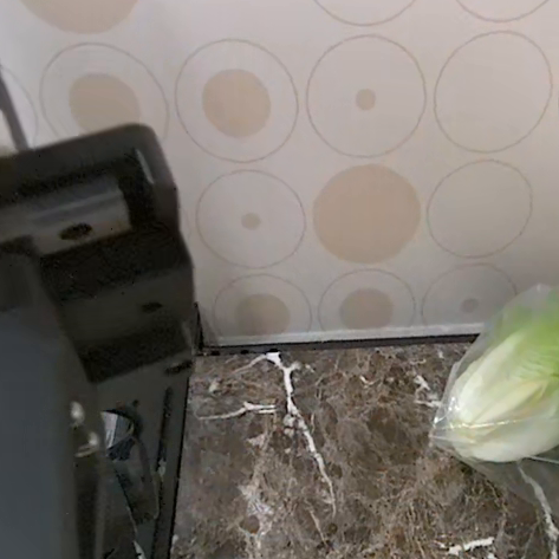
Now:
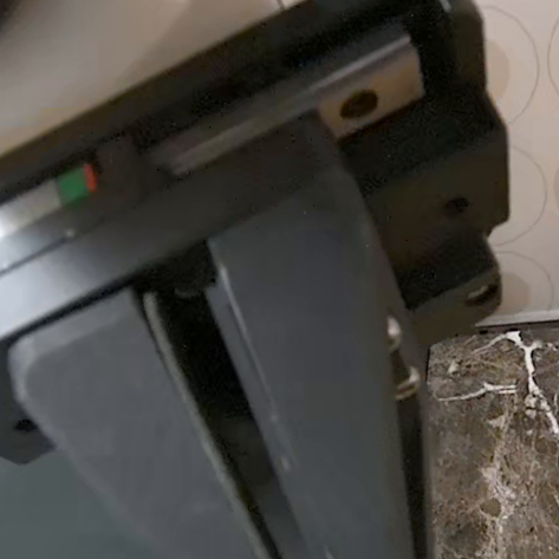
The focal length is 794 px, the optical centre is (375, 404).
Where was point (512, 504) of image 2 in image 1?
[270, 520]
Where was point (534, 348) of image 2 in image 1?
[293, 369]
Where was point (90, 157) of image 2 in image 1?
out of view
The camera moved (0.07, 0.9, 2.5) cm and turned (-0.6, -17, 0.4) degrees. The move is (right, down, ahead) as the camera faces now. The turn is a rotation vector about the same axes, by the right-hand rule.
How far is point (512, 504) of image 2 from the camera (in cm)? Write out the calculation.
Match in image 1: (270, 520)
Lens distortion: small, but non-square pixels can throw off triangulation
Depth ~ 62.7 cm
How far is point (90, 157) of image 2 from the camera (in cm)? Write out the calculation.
Match in image 1: out of view, so can't triangulate
Depth ~ 11.6 cm
